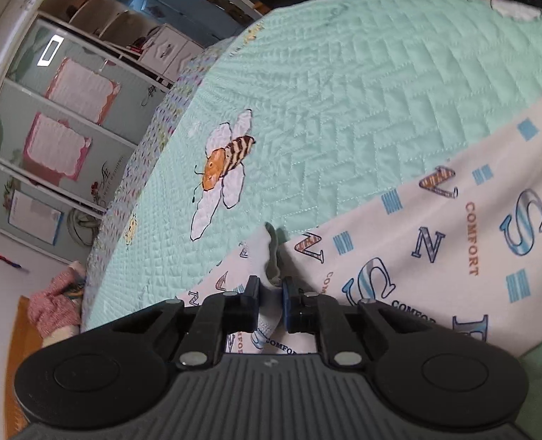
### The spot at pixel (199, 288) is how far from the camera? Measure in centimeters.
Measured from the camera, the spot at pixel (199, 288) is 22.3 cm away.

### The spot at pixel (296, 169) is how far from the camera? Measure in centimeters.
The spot at pixel (296, 169) sits 18.6 cm from the camera.

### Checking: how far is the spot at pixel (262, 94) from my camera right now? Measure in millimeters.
Relative to the camera, the spot at pixel (262, 94) sits at a depth of 284 mm.

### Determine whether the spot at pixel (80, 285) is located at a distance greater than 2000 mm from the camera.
no

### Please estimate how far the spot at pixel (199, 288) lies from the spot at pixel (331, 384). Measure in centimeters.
Measured in 3D, the distance from the spot at pixel (199, 288) to the spot at pixel (331, 384) is 19.3 cm.

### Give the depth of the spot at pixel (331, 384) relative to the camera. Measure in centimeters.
The camera sees the spot at pixel (331, 384) at a depth of 4.8 cm.

